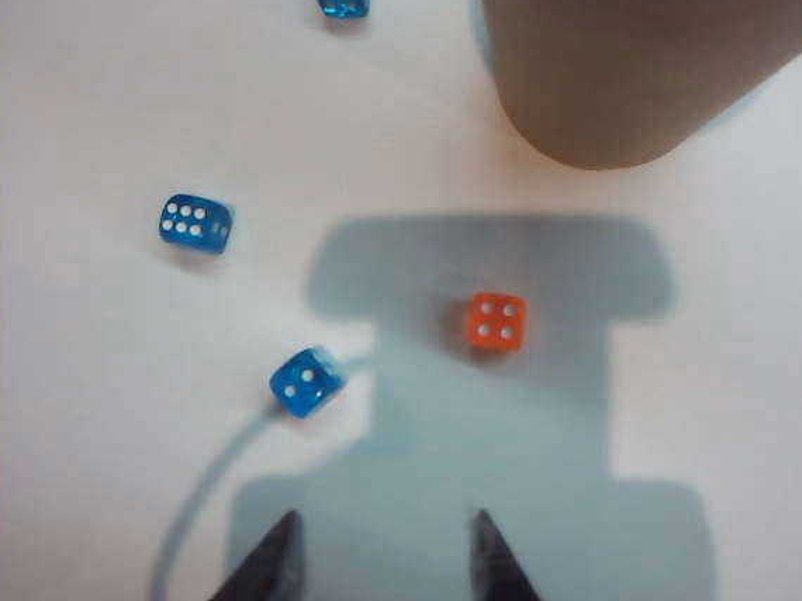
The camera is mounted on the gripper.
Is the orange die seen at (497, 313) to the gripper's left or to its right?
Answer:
Right
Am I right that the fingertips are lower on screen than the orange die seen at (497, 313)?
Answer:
Yes
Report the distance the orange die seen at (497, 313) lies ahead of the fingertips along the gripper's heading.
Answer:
49 mm
